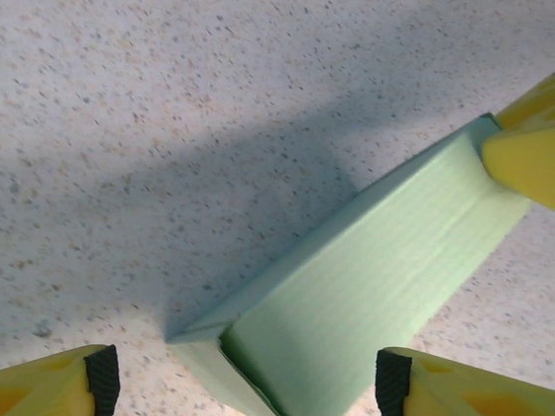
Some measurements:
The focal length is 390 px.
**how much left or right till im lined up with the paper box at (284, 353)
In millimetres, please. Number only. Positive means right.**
12

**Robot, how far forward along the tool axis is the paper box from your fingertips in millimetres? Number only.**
16

